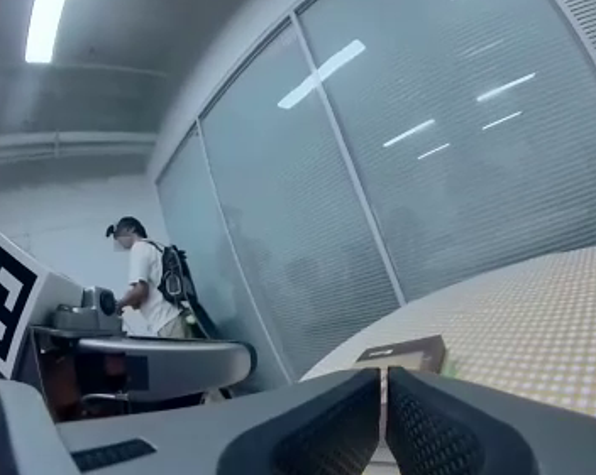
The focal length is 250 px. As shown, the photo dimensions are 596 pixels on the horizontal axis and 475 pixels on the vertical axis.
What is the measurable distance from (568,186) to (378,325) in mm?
833

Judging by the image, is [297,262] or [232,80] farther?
[232,80]

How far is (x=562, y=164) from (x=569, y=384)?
82.6cm

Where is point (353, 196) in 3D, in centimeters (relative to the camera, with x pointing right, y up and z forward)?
(24.8, 19.0, 116.4)

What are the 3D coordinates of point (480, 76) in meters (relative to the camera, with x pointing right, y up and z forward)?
(0.631, 0.626, 0.700)

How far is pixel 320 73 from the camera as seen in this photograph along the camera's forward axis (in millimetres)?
1184

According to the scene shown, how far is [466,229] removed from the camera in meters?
0.832

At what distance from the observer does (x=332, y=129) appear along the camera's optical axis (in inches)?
46.55

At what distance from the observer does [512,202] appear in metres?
0.698

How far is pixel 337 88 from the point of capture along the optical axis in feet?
3.714

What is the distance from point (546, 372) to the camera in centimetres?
20.6

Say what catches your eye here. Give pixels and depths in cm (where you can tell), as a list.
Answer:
- book (407,355): 36.2 cm
- person (144,279)

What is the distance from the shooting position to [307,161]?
1317mm

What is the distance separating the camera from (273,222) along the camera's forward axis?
1.560m

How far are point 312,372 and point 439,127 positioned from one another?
3.157ft

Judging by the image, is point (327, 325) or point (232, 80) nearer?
point (327, 325)

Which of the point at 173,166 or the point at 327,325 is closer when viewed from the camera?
the point at 327,325

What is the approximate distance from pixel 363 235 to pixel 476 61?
0.886m
